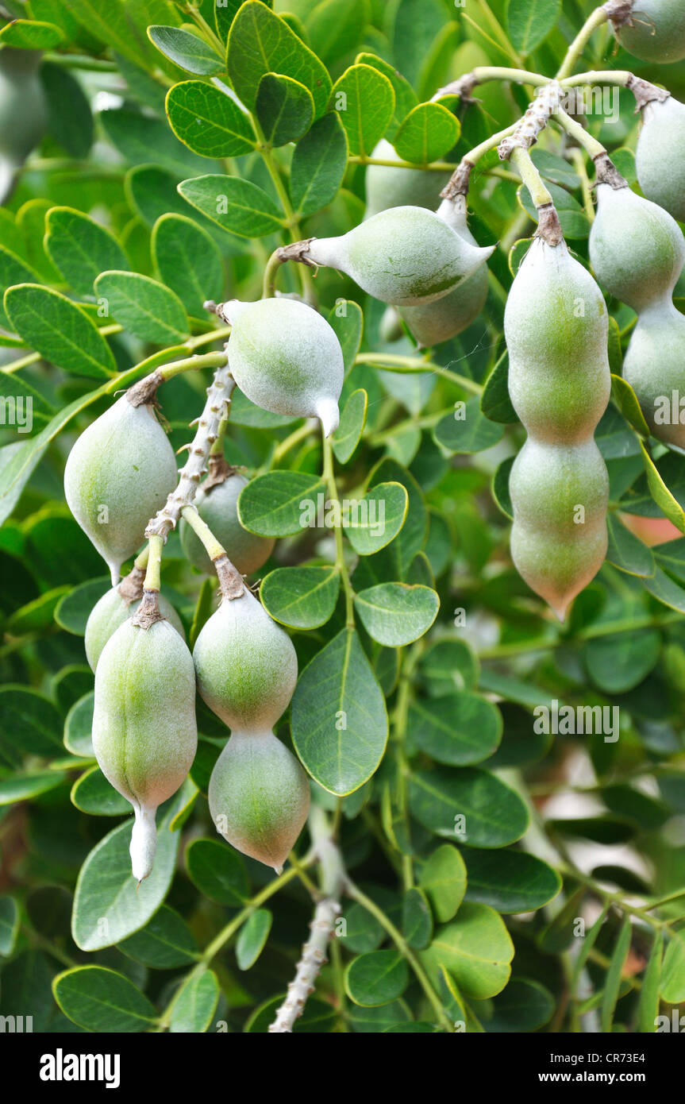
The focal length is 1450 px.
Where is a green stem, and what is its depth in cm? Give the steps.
Pixel: (336, 530)
Edges: (321, 435), (352, 627)
Span in the image = sqrt((352 - 321)^2 + (627 - 435)^2) = 194 px
Real span ≈ 4.0 cm
Depth = focal length * real span / span in the image = 1450 * 4.0 / 194 = 29.9 cm
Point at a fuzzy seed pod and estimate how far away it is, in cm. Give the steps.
Pixel: (557, 421)
Edges: (557, 245), (560, 619)
Span in the image = sqrt((560 - 557)^2 + (619 - 245)^2) = 374 px
Real span ≈ 7.0 cm
Depth = focal length * real span / span in the image = 1450 * 7.0 / 374 = 27.1 cm
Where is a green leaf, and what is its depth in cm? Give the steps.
Pixel: (340, 716)
Edges: (340, 633), (340, 794)
Span in the image = 794 - 633 = 161 px
Real span ≈ 3.1 cm
Depth = focal length * real span / span in the image = 1450 * 3.1 / 161 = 27.9 cm
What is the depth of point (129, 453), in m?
0.269
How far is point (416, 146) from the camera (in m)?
0.298
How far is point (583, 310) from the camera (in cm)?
25.7
